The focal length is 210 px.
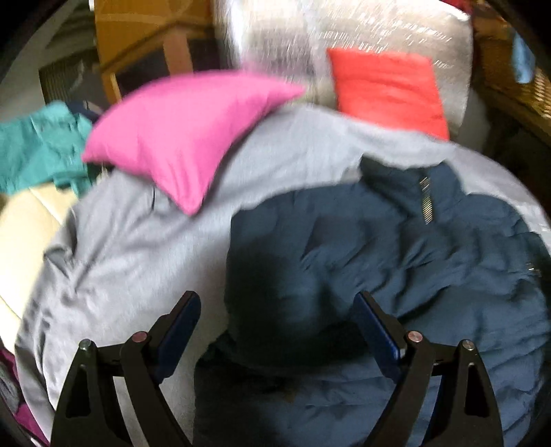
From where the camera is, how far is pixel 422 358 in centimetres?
5.2

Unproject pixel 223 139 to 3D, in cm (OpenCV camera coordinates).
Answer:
(-7.7, -14.4, 28.5)

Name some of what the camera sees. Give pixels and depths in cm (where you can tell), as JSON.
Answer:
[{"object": "pink cushion", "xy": [186, 137], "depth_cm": 25.2}, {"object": "grey sheet", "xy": [137, 248], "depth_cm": 28.6}, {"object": "teal garment", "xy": [37, 147]}]

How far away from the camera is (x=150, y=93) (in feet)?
0.94

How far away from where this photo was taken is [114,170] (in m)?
0.34

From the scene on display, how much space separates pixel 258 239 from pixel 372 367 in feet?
0.49

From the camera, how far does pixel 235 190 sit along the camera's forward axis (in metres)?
0.35

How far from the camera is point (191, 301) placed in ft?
0.33

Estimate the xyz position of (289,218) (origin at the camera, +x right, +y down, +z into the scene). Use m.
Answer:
(0.015, -0.019, 0.231)

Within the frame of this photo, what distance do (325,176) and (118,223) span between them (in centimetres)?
39.9

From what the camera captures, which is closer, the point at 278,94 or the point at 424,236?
the point at 424,236

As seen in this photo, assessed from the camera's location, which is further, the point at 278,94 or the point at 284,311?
the point at 278,94

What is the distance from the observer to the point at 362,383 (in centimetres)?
11.5

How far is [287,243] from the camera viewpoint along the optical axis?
0.637 feet

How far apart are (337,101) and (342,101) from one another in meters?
0.02

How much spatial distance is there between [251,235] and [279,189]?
0.469 ft

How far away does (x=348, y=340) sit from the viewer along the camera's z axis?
0.13 m

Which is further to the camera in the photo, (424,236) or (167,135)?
(167,135)
